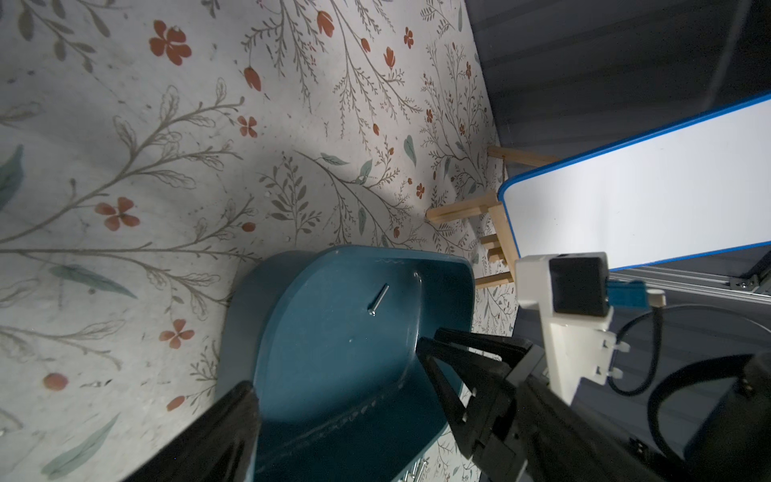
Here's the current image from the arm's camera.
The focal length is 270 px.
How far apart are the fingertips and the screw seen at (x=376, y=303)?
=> 6.7 in
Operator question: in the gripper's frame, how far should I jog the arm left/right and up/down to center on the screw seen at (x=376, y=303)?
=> 0.3 in left, then 3.3 in down
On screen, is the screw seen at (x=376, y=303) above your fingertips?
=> yes
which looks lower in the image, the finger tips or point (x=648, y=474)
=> point (x=648, y=474)
